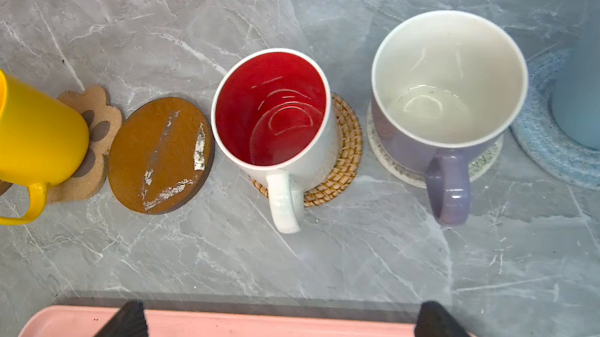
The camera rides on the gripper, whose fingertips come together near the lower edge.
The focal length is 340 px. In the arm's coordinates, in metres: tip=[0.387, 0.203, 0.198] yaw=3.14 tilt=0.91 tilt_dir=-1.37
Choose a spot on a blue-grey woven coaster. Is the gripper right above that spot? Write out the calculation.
Blue-grey woven coaster: pixel (572, 162)
Spot straight below the gripper: (343, 296)
Offset right in the picture ≈ 0.174 m
Offset up in the picture ≈ 0.083 m
Picture right, in the arm's axes = (cos(yaw), sin(yaw)) = (cos(3.14), sin(3.14)) = (-1.000, 0.002)
Picture up, in the arm's axes = (-sin(yaw), cos(yaw)) = (-0.002, -1.000)
Move = offset right * picture right + offset up * picture up = 0.174 * (-1.000, 0.002) + 0.083 * (-0.002, -1.000) = (-0.174, -0.083) m
Target = tip + move = (0.387, 0.203) + (-0.174, -0.083) = (0.213, 0.120) m
Length of the move = sqrt((-0.174)^2 + (-0.083)^2) = 0.193 m
Lined up (within 0.02 m)? 0.193 >= 0.02, so no
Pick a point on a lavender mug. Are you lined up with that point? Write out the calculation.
Lavender mug: pixel (447, 65)
Spot straight below the gripper: (343, 296)
Offset right in the picture ≈ 0.093 m
Offset up in the picture ≈ 0.147 m
Picture right, in the arm's axes = (cos(yaw), sin(yaw)) = (cos(3.14), sin(3.14)) = (-1.000, 0.002)
Picture up, in the arm's axes = (-sin(yaw), cos(yaw)) = (-0.002, -1.000)
Move = offset right * picture right + offset up * picture up = 0.093 * (-1.000, 0.002) + 0.147 * (-0.002, -1.000) = (-0.093, -0.147) m
Target = tip + move = (0.387, 0.203) + (-0.093, -0.147) = (0.294, 0.056) m
Length of the move = sqrt((-0.093)^2 + (-0.147)^2) = 0.174 m
Lined up (within 0.02 m)? 0.174 >= 0.02, so no
